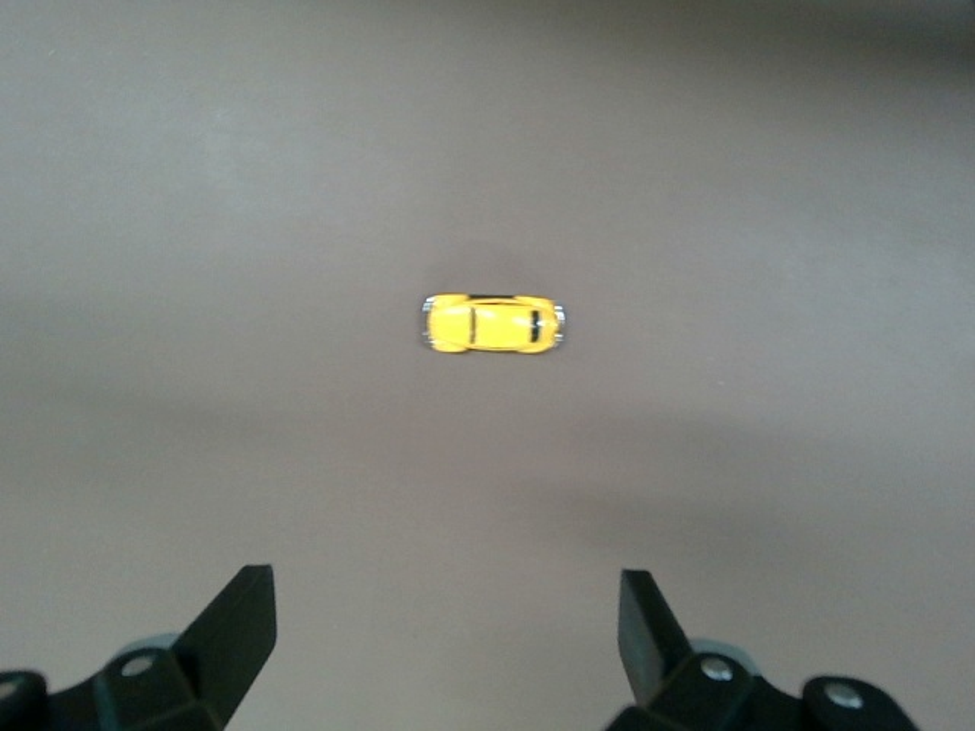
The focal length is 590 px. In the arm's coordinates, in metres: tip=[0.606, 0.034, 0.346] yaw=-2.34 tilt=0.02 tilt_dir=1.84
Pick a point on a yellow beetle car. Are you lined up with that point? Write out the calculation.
Yellow beetle car: at (498, 323)
Spot straight below the gripper: (478, 385)
Error right in the picture ≈ 0.017 m
Error up in the picture ≈ 0.054 m
Picture right, in the arm's axes = (cos(yaw), sin(yaw)) = (cos(-2.34), sin(-2.34)) = (-0.696, -0.718)
Picture up, in the arm's axes = (-sin(yaw), cos(yaw)) = (0.718, -0.696)
Move = error right × picture right + error up × picture up = 0.017 × (-0.696, -0.718) + 0.054 × (0.718, -0.696) = (0.027, -0.050) m
Target = tip + move = (0.606, 0.034) + (0.027, -0.050) = (0.633, -0.016) m
Length of the move = √(0.027² + (-0.050)²) = 0.057 m
Lined up (within 0.02 m)? 0.057 ≥ 0.02, so no
